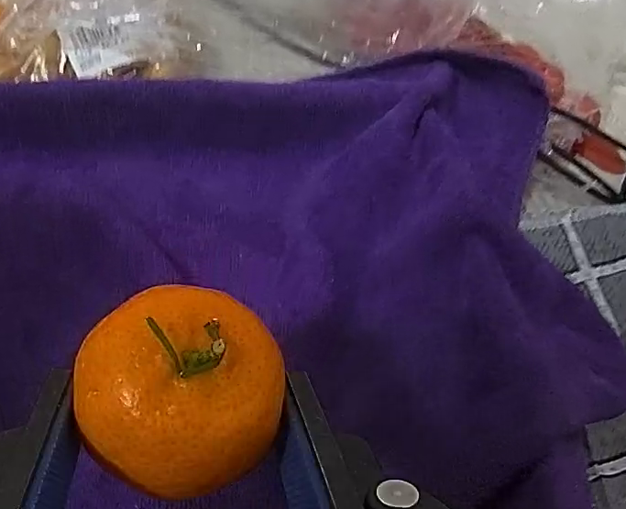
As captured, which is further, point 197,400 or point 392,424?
point 392,424

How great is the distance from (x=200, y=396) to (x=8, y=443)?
0.03 metres

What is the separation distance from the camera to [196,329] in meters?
0.10

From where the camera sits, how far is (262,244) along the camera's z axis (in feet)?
0.65

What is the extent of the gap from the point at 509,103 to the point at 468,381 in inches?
5.33

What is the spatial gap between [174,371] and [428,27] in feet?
0.69

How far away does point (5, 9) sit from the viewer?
248 millimetres

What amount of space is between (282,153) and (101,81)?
0.08 meters

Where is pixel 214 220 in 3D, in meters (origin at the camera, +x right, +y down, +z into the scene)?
(-0.036, -0.012, 0.203)

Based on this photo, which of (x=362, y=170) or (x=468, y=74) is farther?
(x=468, y=74)

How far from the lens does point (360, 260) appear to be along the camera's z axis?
0.19m

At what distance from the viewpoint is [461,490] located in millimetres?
136

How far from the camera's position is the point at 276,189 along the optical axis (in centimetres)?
21.6

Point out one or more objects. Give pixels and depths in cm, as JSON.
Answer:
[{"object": "purple towel", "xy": [77, 205], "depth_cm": 20.0}]

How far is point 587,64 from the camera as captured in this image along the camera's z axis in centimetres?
29.5

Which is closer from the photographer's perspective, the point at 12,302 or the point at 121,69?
the point at 12,302

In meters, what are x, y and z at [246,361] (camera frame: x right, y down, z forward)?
(-0.012, 0.019, 0.101)

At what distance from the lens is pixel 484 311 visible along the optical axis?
16.2cm
